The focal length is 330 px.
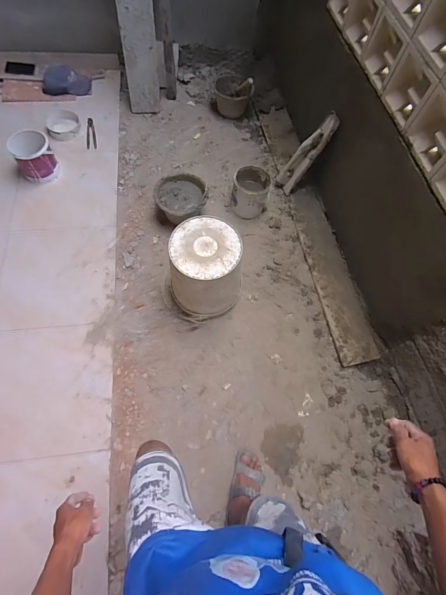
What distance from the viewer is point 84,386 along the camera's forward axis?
1.291 metres

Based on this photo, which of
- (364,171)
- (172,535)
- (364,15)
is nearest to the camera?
(172,535)

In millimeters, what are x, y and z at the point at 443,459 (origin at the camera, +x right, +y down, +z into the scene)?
(782, 569, 1191)

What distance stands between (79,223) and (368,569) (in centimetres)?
174.0

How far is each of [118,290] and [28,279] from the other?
37.5cm

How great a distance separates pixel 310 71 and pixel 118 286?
4.572 ft

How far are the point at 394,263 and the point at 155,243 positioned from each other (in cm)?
101.1

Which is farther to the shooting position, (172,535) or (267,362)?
(267,362)

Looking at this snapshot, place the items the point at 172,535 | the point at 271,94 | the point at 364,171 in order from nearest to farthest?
the point at 172,535 < the point at 364,171 < the point at 271,94

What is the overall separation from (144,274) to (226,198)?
55.8 cm

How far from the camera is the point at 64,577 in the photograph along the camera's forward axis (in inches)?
19.07

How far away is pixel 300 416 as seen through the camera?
1.294m

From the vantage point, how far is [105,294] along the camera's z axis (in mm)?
1428

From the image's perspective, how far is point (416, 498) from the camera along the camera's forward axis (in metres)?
0.514

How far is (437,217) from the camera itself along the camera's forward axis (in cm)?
99.8

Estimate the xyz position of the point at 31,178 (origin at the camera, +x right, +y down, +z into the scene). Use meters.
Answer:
(-0.918, -0.575, 1.566)

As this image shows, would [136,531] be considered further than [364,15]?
No

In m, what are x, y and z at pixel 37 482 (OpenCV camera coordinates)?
(-0.650, 0.646, 1.205)

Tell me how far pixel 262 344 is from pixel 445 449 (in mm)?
729

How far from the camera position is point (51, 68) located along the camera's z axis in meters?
1.696

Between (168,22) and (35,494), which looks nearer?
(35,494)

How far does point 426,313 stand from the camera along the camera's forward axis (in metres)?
1.133

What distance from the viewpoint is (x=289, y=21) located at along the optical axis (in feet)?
5.106
